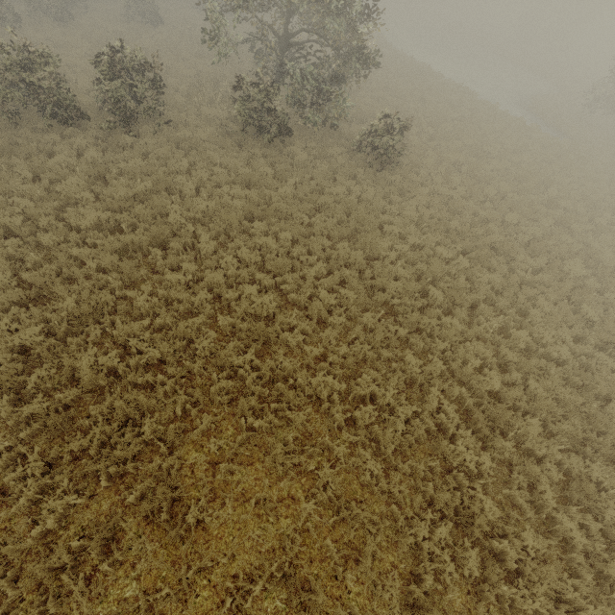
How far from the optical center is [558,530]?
20.4ft

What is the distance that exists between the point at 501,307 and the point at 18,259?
14552 mm

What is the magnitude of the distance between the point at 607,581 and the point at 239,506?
23.3ft

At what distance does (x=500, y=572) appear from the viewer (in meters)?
5.64

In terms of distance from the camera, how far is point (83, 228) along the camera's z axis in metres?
8.96

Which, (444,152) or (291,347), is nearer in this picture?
(291,347)

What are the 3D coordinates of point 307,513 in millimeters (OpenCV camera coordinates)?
(-9, 3833, 5719)

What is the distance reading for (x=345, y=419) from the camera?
713cm

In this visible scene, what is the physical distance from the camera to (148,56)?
1978 centimetres

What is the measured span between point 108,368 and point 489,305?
447 inches

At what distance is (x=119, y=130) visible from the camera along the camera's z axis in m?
13.2

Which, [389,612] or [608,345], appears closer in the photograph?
[389,612]

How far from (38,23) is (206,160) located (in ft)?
65.1

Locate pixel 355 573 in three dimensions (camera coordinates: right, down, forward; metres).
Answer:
(0.84, 4.67, 5.40)

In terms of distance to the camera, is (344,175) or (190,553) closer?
(190,553)

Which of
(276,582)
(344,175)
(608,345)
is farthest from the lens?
(344,175)

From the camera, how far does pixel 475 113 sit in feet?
74.3

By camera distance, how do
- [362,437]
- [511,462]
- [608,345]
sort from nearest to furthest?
[362,437], [511,462], [608,345]

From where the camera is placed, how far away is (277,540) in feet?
18.1

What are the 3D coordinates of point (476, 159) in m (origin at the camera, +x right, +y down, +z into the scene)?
(9.73, -8.51, 17.75)
